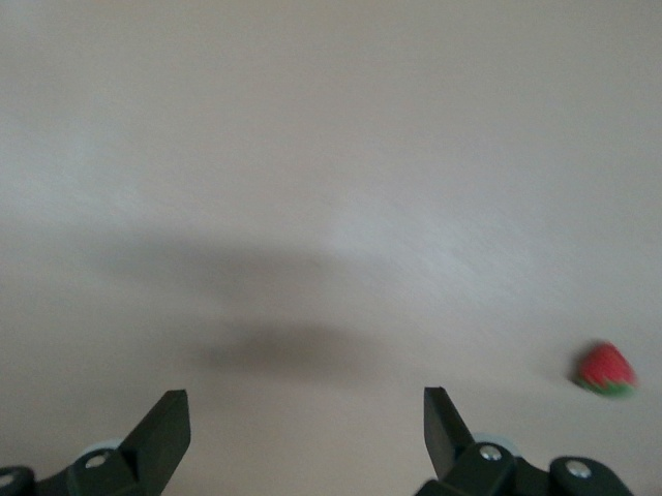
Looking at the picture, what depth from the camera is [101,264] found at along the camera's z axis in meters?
0.303

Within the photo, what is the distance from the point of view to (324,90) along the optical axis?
299 millimetres

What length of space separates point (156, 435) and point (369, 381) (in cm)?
19.4

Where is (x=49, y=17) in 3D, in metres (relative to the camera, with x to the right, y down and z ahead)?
(-0.222, -0.181, 0.310)

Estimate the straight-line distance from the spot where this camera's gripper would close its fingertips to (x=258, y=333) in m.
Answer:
0.142

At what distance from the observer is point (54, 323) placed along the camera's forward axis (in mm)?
304

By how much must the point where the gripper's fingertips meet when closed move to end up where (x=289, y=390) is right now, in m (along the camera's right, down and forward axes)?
(-0.022, 0.045, 0.132)

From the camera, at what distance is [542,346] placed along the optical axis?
29.1 cm

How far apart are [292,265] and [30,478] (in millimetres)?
208

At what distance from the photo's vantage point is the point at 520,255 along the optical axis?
0.294m

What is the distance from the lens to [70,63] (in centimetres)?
30.8

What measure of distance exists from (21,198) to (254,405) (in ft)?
0.790

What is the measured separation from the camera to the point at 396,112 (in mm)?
297

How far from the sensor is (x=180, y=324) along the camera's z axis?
30.0 centimetres

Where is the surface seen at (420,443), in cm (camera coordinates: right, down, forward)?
(6.4, 14.3, 29.2)

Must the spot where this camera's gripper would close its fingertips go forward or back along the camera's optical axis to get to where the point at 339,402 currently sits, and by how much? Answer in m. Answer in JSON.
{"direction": "forward", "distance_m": 0.131}

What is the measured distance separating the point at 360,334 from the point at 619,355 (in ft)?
0.600

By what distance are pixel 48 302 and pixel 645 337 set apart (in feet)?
1.467

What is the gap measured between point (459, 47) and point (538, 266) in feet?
0.570

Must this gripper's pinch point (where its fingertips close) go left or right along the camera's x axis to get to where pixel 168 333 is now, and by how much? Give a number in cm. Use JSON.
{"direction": "left", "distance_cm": 11.4}

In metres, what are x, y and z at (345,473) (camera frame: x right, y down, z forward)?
(0.009, 0.166, 0.294)

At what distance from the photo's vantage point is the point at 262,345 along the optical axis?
0.298 meters
